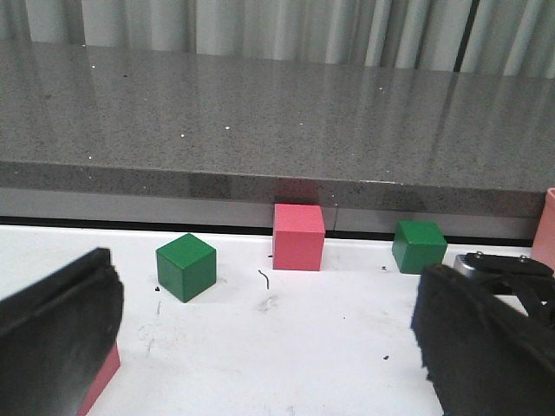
Q: Need to know the nearer one: pixel (395, 146) or pixel (524, 273).
A: pixel (524, 273)
Q: How far is pixel (78, 22) from me, looking through this camera in centimetres? Digits only.
A: 106.0
Q: What's the range from the camera to pixel (487, 204) in centimetres? Digits only.
A: 56.4
